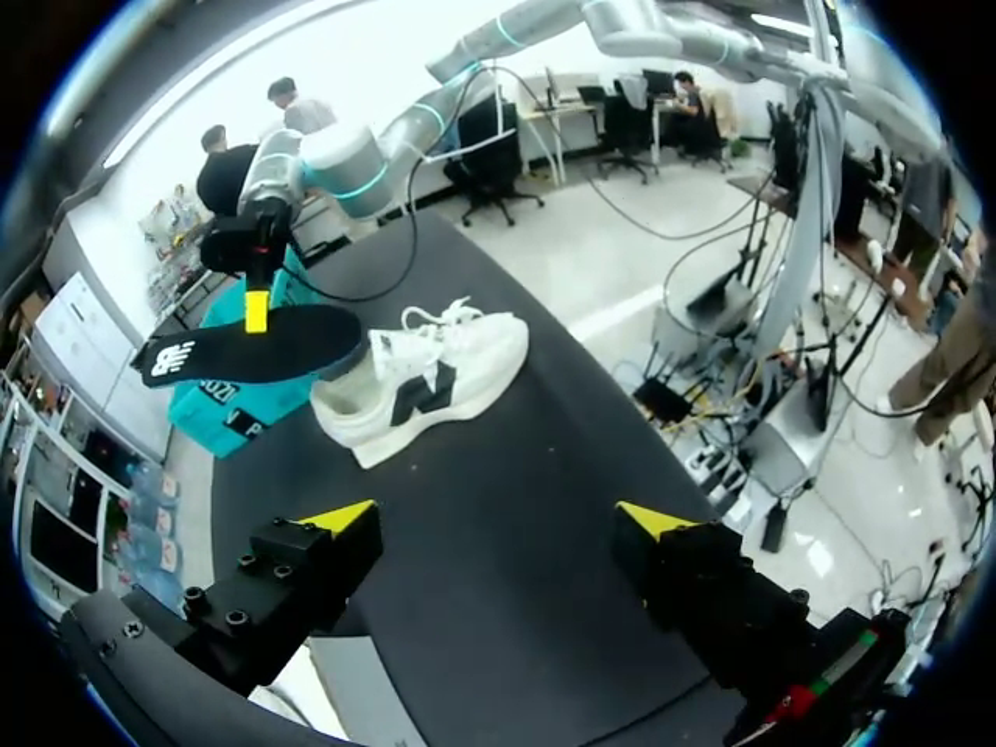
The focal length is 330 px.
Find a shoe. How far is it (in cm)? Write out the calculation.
Location: (444, 369)
Edges: (401, 330), (445, 421)
Apparent span = sqrt((445 - 401)**2 + (421 - 330)**2) = 101 px
Real span ~ 12.3 cm
Distance from the camera = focal length * real span / apparent span = 330 * 12.3 / 101 = 40.2 cm
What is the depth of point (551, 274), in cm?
183.8
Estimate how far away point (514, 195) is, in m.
2.453
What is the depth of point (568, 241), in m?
2.031
